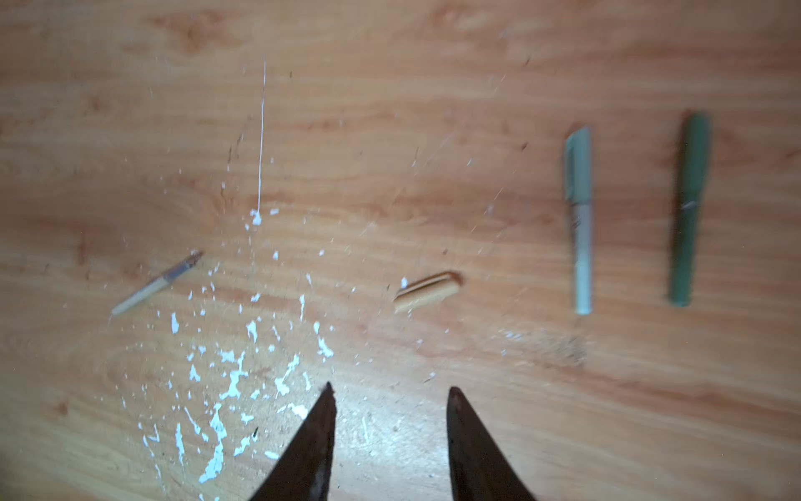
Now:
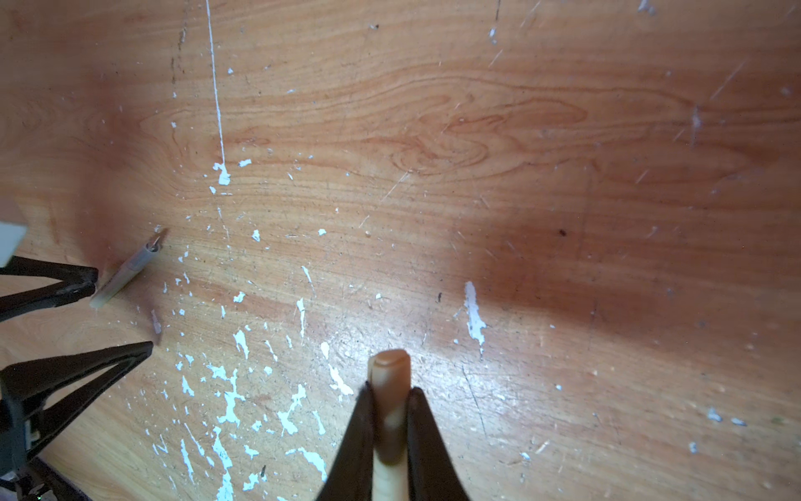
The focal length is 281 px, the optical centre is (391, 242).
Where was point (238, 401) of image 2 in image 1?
[241, 377]
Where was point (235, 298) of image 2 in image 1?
[252, 298]
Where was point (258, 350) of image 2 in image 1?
[265, 334]
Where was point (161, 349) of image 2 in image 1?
[175, 345]
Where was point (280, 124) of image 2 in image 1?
[301, 192]
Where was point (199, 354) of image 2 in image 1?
[212, 344]
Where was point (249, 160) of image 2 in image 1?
[277, 211]
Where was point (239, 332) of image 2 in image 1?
[252, 323]
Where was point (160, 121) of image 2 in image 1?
[213, 182]
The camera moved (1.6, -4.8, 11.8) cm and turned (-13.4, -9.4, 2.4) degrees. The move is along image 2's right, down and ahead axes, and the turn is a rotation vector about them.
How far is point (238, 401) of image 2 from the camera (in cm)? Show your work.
Match in image 1: (241, 377)
Lens distortion: small, but non-square pixels can throw off triangulation
Depth ≈ 20.4 cm
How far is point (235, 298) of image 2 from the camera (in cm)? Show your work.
Match in image 1: (252, 298)
Lens distortion: small
Without the rotation = (252, 298) rotated by (13.4, 9.4, -2.4) degrees = (309, 234)
Parallax in x = 309 − 235 = 74 px
Pixels from centre = 309 − 391 = -82 px
Depth = (focal length × move right − pixels from centre × move ahead) ÷ parallax = (281 × 1.6 − (-82) × 11.8) ÷ 74 = (449.6 − (-967.6)) ÷ 74 = 1417.2 ÷ 74 = 19.2 cm
